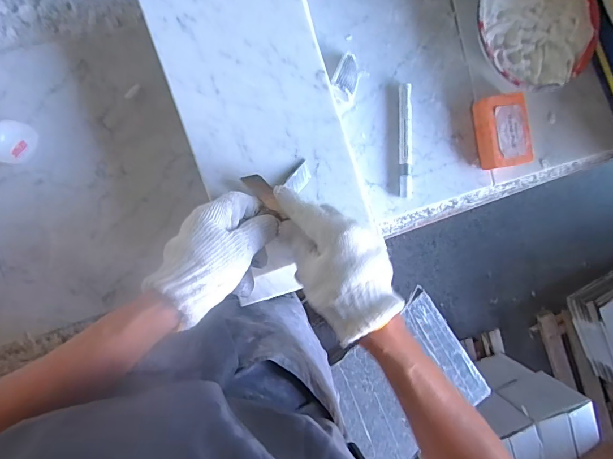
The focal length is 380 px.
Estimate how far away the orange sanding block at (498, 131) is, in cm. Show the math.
Opposite edges: (496, 94), (508, 166)
Real size across the view ~ 9.8 cm
Size in pixels = sqrt((508 - 496)**2 + (166 - 94)**2) = 73 px
Depth = focal length * real size / size in pixels = 380 * 9.8 / 73 = 51.0 cm
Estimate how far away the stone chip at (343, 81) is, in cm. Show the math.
Opposite edges: (351, 53), (339, 101)
Real size across the view ~ 6.1 cm
Size in pixels = sqrt((351 - 339)**2 + (101 - 53)**2) = 49 px
Depth = focal length * real size / size in pixels = 380 * 6.1 / 49 = 47.3 cm
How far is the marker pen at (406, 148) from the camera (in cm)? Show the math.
Opposite edges: (405, 83), (405, 198)
Real size across the view ~ 14.8 cm
Size in pixels = 198 - 83 = 115 px
Depth = focal length * real size / size in pixels = 380 * 14.8 / 115 = 48.9 cm
